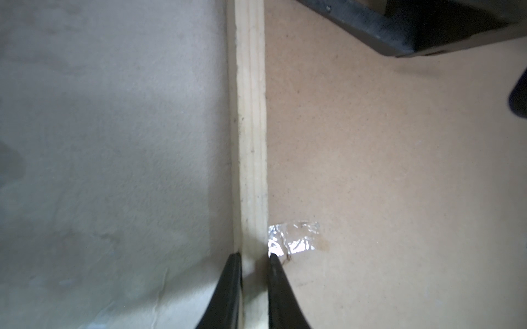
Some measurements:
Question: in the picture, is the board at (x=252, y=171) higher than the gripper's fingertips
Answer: Yes.

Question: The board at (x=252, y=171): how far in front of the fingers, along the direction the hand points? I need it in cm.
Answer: Approximately 1.4 centimeters.

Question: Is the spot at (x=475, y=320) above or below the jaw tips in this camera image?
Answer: Below.

